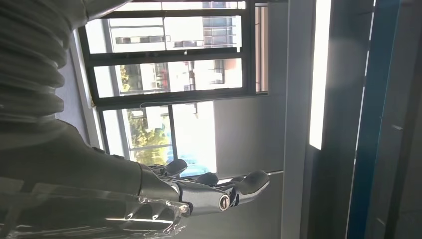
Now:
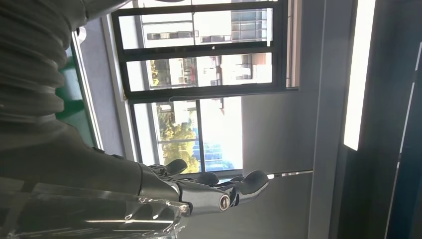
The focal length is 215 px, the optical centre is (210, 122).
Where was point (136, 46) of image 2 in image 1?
[104, 50]
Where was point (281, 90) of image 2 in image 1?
[251, 94]
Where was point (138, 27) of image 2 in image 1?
[106, 30]
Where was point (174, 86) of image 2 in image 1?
[146, 92]
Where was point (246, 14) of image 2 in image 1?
[217, 20]
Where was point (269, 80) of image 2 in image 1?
[240, 85]
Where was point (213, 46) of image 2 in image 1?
[185, 51]
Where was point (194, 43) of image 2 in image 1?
[166, 48]
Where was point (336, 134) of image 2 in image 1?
[302, 136]
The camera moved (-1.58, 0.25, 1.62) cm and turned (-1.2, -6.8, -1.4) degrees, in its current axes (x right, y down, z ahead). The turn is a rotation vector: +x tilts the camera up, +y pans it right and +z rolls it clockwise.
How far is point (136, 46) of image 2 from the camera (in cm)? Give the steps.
In image 1: (104, 50)
Lens distortion: small
Without the rotation = (104, 50) rotated by (1.2, 6.8, 1.4) degrees = (135, 46)
Parallax in x = 135 - 136 = -1 px, too small to triangulate
Depth by eye ≈ 249.9 cm
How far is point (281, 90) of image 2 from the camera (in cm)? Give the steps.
In image 1: (251, 94)
Lens distortion: small
Without the rotation = (251, 94) rotated by (1.2, 6.8, 1.4) degrees = (279, 90)
Parallax in x = 279 - 281 = -2 px, too small to triangulate
Depth by eye ≈ 261.6 cm
